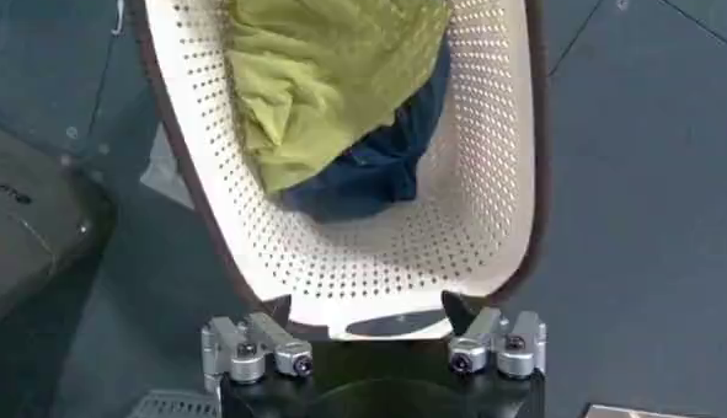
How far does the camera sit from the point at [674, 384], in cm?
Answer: 71.0
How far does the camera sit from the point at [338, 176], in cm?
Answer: 51.1
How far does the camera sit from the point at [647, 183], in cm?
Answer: 57.4
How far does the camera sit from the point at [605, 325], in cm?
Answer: 66.2
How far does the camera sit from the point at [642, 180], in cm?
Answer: 57.3
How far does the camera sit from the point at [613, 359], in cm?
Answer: 69.0
